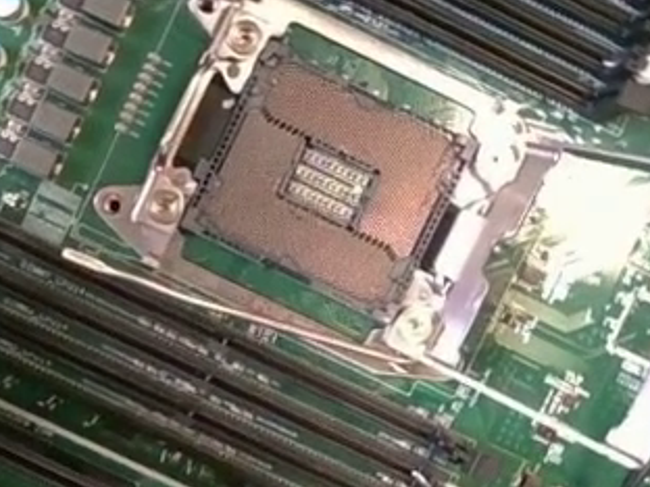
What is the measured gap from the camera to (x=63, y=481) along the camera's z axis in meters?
0.197

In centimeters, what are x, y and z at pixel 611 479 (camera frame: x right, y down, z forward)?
(7.5, 6.2, 22.3)

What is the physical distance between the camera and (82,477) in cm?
19.7

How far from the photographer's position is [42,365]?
0.200 m

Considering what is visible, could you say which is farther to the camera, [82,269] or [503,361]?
[503,361]

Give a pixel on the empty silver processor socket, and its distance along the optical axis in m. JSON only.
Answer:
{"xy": [321, 165], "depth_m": 0.213}

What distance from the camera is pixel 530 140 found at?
21.5 centimetres

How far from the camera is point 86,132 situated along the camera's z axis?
8.09 inches

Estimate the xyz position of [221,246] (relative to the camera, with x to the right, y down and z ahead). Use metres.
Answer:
(-0.027, 0.001, 0.209)

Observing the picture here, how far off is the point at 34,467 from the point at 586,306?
5.82 inches

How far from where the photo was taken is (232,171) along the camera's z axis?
0.684 ft

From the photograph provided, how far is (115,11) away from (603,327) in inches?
5.84

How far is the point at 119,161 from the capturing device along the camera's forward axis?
20.7 centimetres

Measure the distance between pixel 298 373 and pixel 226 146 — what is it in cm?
6.0

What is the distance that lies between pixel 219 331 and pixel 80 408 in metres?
0.041

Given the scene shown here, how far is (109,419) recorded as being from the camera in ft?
0.668
